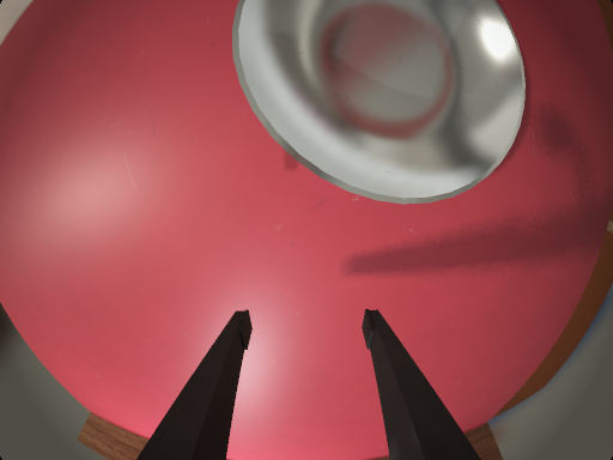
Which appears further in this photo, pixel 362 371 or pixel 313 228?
pixel 362 371

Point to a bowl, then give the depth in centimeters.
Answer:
(384, 90), 11.3 centimeters

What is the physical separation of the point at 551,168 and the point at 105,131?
1.214 feet

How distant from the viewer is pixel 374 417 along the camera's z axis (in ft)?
0.88

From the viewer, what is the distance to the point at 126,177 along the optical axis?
13.4cm

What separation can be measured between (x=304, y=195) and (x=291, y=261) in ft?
0.15

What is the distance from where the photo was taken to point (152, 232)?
0.494 feet

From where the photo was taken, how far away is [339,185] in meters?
0.10

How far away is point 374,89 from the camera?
11.3cm

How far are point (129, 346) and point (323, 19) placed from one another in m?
0.36

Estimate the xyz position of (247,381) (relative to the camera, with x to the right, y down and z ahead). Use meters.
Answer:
(-0.066, 0.168, 0.220)

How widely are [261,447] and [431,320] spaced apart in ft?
1.47

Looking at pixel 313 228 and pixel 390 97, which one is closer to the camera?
pixel 390 97

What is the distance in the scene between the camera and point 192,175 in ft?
0.44

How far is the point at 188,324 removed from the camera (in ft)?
0.61

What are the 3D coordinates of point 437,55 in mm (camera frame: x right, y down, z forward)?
(80, -106, 101)

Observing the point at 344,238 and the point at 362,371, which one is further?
the point at 362,371

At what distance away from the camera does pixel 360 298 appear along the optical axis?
0.17 metres
